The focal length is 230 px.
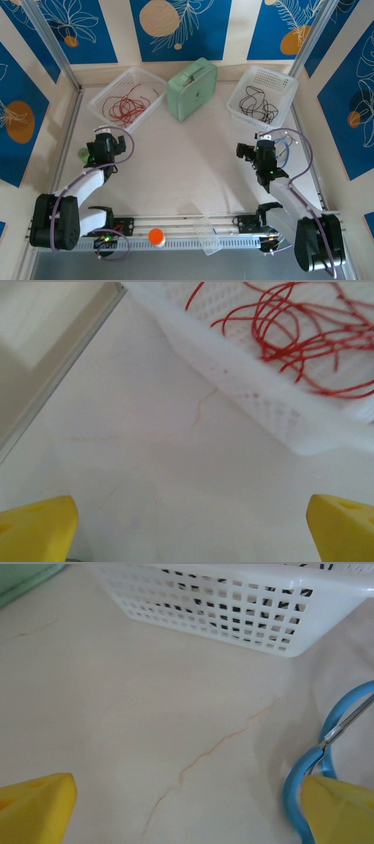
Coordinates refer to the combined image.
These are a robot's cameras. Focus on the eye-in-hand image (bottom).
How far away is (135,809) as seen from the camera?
167 mm

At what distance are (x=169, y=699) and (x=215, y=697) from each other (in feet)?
0.135

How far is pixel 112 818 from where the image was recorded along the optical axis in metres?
0.165

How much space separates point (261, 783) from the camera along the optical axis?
167 millimetres

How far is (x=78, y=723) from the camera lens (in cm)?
20.7

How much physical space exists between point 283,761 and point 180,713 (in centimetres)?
9.0

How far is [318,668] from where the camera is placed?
0.211 meters

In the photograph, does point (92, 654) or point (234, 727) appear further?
point (92, 654)

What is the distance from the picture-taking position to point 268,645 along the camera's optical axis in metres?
0.207

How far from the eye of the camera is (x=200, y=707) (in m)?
0.203

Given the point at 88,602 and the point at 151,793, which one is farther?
the point at 88,602

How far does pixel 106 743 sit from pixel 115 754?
0.045 feet

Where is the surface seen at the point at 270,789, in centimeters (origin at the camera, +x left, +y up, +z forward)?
(-6.1, -6.2, 16.5)

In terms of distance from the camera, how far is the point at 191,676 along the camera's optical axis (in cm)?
21.9

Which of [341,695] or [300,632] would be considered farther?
[341,695]

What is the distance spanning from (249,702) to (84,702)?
0.152 m

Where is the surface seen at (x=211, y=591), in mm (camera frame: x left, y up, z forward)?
(-18, 79, 161)
